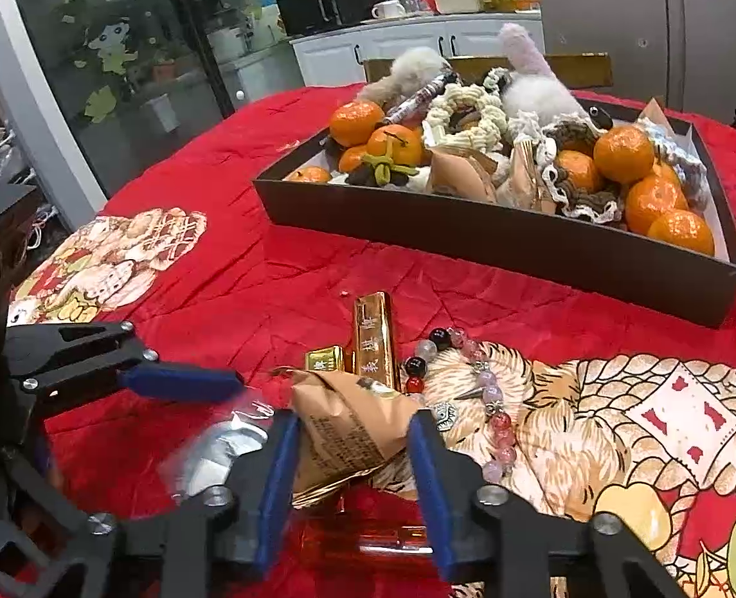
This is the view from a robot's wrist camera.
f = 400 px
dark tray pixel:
(510, 249)
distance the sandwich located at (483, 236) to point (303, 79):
Sandwich not visible
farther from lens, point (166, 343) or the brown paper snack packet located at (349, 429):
Point (166, 343)
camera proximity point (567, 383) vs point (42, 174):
Point (567, 383)
